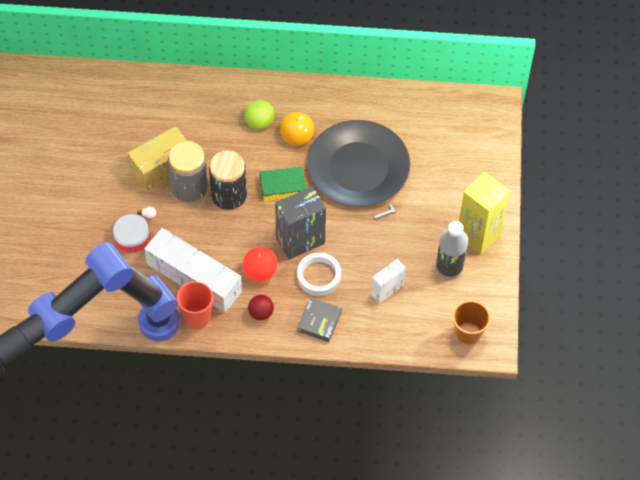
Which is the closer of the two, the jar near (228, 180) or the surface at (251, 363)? jar near (228, 180)
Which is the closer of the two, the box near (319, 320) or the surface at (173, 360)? box near (319, 320)
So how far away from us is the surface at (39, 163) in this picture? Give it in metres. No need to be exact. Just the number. 3.9
